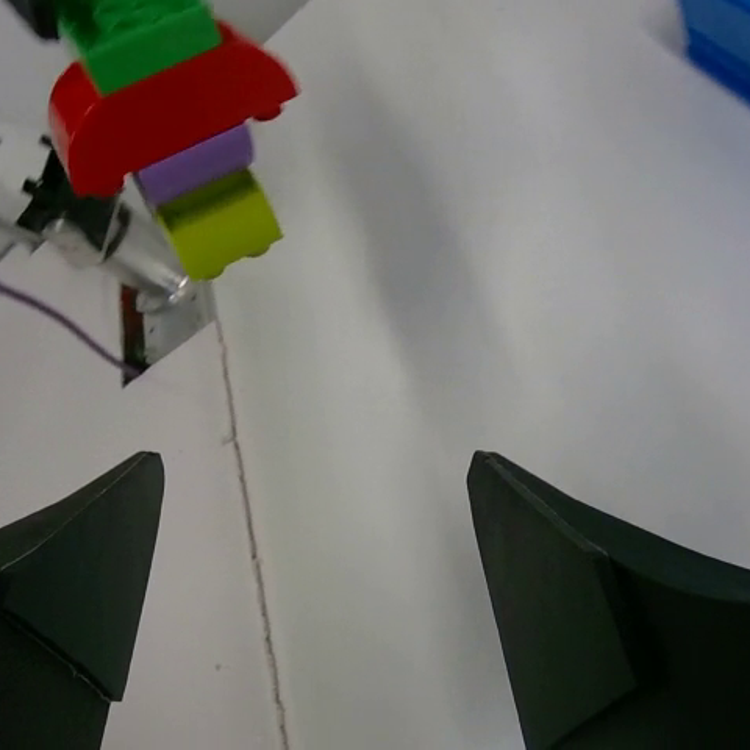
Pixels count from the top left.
Toward the green brick at (128, 39), the purple brick at (222, 155) must move in the image in this vertical direction: up.
To line the purple brick at (222, 155) up with the gripper, the robot's other arm would have to move it in this image to the right.
Side of the gripper the green brick at (128, 39) is on (as seen in the image): left
